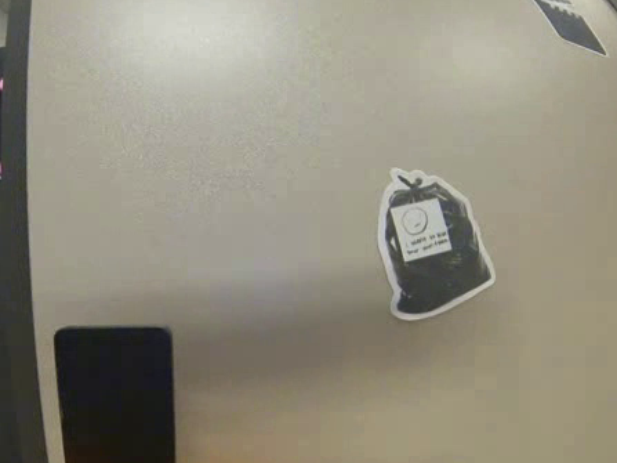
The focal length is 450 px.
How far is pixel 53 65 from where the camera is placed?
0.149 metres

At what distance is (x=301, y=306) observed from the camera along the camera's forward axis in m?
0.150

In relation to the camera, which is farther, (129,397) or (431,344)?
(431,344)

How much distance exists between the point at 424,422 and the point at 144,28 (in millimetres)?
201

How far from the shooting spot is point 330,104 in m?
0.163

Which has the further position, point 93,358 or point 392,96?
point 392,96

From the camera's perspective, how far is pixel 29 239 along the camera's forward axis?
0.135m

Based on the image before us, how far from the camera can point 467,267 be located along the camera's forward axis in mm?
162

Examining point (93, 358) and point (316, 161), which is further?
point (316, 161)

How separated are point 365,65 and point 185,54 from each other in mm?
69

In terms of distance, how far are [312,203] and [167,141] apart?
5.6 cm

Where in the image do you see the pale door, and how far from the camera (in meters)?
(287, 208), 0.154 meters

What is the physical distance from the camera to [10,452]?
27.98 inches

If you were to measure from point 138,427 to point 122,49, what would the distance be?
0.513 ft

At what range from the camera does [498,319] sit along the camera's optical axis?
6.39 inches

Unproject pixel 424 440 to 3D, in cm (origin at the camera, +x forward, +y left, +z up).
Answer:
(15.1, -5.0, -8.3)

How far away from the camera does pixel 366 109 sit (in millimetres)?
165

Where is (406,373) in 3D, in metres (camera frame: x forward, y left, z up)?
(0.153, -0.038, -0.054)
